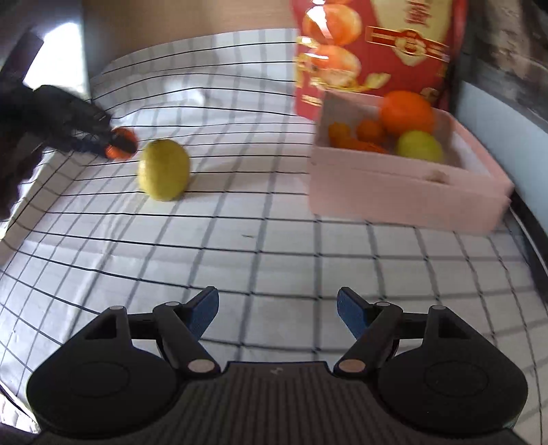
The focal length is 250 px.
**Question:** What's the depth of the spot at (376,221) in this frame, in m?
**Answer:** Around 0.224 m.

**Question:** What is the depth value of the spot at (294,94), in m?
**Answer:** 0.416 m.

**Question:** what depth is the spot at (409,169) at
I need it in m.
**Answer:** Depth: 0.181 m.

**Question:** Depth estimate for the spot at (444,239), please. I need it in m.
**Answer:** Depth: 0.206 m.

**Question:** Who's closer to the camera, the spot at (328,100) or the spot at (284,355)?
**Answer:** The spot at (284,355), I think.

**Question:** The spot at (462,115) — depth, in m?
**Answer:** About 0.300 m.

